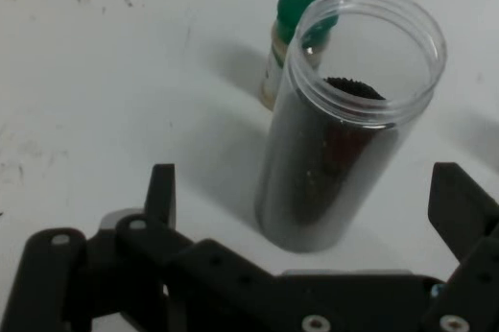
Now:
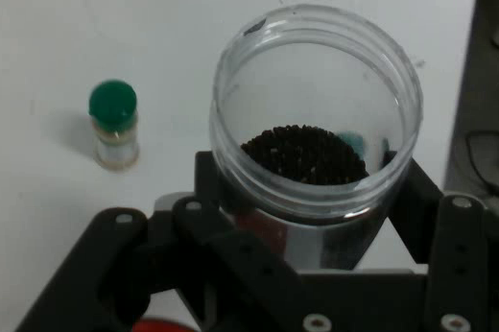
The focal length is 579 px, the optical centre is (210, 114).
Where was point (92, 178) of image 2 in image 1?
[254, 117]
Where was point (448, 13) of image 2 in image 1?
out of view
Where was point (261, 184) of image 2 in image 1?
moved
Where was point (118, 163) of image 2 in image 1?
hidden
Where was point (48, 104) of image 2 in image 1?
[207, 30]
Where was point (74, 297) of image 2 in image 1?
on the gripper
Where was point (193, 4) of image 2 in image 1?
out of view
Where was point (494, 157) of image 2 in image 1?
out of view
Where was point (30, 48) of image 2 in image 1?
out of view
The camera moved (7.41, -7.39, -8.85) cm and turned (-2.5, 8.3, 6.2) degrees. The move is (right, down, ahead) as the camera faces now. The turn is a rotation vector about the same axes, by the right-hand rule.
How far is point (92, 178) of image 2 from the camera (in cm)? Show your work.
Same point in image 1: (254, 117)
Lens distortion: small
Without the rotation = (254, 117) rotated by (2.5, -8.3, -6.2) degrees = (169, 92)
Disparity in y = 92 − 178 = -86 px
Pixels from centre = 92 − 114 = -22 px
Depth = (focal length × move down − pixels from centre × move ahead) / disparity = (579 × (-7.39) − (-22) × (-8.85)) / (-86) = (-4278.81 − 194.7) / (-86) = -4473.51 / (-86) = 52.0 cm
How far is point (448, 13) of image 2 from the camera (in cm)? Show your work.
Same point in image 1: out of view, so can't triangulate
Estimated depth ≈ 64.9 cm
